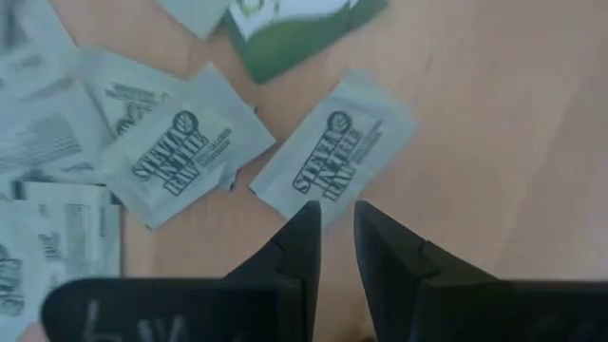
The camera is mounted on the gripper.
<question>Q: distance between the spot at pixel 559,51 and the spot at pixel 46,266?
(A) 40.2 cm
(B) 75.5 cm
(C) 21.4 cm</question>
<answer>(C) 21.4 cm</answer>
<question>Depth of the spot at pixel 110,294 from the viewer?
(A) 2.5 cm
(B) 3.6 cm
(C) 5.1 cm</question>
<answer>(B) 3.6 cm</answer>
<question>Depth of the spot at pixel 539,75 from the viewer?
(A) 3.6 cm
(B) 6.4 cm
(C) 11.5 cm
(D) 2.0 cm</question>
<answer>(C) 11.5 cm</answer>
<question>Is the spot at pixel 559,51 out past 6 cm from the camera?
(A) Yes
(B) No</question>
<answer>(A) Yes</answer>
